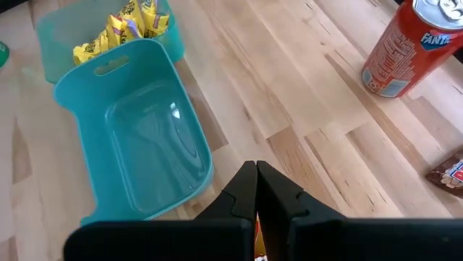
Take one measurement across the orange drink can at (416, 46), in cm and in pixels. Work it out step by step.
True size: about 6.8 cm
Edges: (392, 17), (435, 69)
Apparent size = sqrt((435 - 392)^2 + (69 - 17)^2) = 67 px
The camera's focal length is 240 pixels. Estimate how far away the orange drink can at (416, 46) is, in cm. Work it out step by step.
Distance from the camera = focal length * true size / apparent size = 240 * 6.8 / 67 = 24.4 cm
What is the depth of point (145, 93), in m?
0.347
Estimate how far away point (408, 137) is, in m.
0.287
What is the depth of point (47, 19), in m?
0.337
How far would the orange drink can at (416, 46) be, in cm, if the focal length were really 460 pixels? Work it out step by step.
Distance from the camera = focal length * true size / apparent size = 460 * 6.8 / 67 = 46.7 cm
